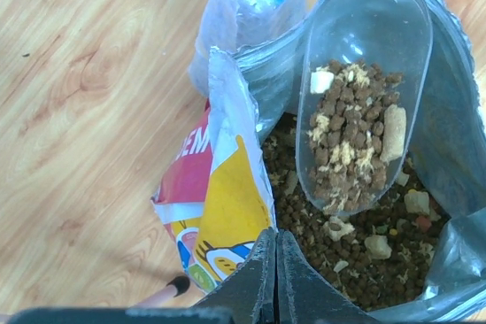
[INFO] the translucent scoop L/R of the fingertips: right
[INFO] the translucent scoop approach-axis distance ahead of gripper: 0.104 m
